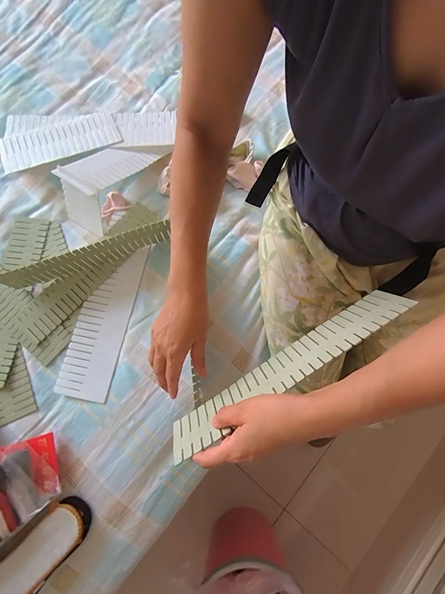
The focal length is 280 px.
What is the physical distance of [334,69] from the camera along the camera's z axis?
0.216m

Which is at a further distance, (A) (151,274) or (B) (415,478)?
(B) (415,478)

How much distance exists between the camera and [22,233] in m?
0.542

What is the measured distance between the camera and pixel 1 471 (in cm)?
40.4

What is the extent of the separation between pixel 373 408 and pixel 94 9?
3.220 ft

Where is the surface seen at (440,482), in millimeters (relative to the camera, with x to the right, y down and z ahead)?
(612, 519, 780)

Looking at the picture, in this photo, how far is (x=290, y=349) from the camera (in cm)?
36.1

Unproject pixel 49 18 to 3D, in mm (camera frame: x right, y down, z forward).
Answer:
(-414, -667, 666)

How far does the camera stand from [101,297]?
1.682 ft

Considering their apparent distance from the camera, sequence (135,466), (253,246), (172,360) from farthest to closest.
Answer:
(253,246) > (135,466) > (172,360)

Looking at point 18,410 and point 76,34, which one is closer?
point 18,410

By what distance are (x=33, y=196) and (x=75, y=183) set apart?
0.150 meters

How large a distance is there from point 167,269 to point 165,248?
45 mm

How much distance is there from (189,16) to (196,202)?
0.159 meters

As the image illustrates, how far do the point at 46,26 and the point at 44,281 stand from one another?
2.107ft

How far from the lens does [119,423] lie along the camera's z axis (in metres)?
0.461

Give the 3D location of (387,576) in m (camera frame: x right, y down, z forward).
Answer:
(0.430, 0.727, 0.725)

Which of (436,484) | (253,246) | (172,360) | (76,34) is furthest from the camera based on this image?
(436,484)

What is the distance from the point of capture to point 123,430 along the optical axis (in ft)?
1.502

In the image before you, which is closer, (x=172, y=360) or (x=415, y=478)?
(x=172, y=360)

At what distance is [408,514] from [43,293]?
1.097m

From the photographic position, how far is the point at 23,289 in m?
0.514

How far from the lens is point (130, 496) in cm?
44.3
